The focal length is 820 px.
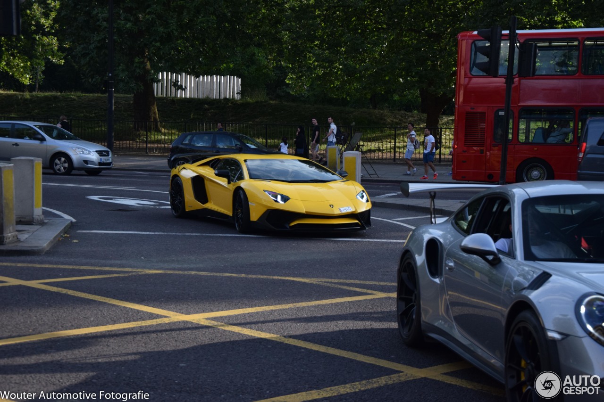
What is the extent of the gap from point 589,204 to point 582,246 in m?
0.37

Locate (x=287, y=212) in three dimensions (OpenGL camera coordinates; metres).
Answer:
(-0.22, -0.17, -12.08)

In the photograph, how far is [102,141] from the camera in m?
40.5

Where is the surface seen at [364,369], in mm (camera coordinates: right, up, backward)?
(411, -1102, -5332)

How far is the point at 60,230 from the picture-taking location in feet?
38.8

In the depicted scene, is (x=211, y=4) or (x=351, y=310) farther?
(x=211, y=4)

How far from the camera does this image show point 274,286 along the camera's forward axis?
830 centimetres

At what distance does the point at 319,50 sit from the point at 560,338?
115 feet

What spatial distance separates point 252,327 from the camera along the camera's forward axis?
6477 millimetres

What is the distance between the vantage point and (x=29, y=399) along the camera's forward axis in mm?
4559

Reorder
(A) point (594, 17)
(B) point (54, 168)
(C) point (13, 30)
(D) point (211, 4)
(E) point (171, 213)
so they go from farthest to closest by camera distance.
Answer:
(D) point (211, 4) → (A) point (594, 17) → (B) point (54, 168) → (E) point (171, 213) → (C) point (13, 30)

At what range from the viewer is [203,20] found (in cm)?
3578

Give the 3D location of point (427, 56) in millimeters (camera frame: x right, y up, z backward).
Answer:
(5241, 6017, -34062)

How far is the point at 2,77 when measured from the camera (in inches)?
3009

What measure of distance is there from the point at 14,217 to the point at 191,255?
7.71ft

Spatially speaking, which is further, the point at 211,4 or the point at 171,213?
the point at 211,4

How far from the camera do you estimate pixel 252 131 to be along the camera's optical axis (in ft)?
127

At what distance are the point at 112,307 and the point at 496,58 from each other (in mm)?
8979

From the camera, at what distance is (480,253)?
4.45 meters

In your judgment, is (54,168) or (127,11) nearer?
(54,168)

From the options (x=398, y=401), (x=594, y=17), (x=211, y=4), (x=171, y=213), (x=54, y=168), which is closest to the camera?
(x=398, y=401)

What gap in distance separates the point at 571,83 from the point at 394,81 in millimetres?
14752

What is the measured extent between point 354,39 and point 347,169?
17.3 meters
